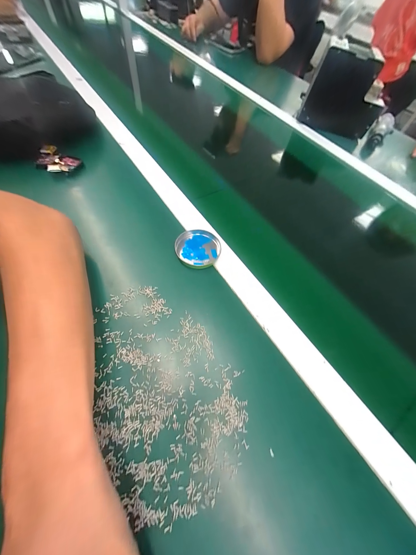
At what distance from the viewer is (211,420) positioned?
205mm

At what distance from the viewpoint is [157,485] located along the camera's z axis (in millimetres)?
179

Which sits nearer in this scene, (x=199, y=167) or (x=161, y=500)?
(x=161, y=500)

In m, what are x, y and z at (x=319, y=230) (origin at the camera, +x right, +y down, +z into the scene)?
(0.602, -0.254, 1.117)

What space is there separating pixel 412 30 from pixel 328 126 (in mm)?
2219

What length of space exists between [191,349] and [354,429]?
0.187 m

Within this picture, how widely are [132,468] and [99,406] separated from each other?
0.062m

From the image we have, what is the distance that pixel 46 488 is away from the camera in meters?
0.122

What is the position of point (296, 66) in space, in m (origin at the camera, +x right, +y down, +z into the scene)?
(0.403, -0.962, 0.942)

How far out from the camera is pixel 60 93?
0.389 metres

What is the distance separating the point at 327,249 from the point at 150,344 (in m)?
1.184

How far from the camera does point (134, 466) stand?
184 mm

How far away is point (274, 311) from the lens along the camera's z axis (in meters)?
0.269

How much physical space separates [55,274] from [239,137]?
122.5 centimetres

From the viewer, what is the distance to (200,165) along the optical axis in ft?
4.471

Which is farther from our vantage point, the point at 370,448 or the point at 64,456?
the point at 370,448

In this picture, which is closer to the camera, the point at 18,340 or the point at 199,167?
the point at 18,340

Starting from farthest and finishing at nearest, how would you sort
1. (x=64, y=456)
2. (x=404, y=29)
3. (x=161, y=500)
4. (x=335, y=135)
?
(x=404, y=29) > (x=335, y=135) > (x=161, y=500) > (x=64, y=456)

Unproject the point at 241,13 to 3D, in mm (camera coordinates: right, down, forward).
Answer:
(145, -1141, 891)

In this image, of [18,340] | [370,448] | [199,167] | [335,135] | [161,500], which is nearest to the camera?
[18,340]

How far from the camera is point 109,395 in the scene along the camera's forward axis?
208 mm

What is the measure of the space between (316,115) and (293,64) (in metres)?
0.628

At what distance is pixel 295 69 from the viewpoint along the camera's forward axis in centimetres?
95.1
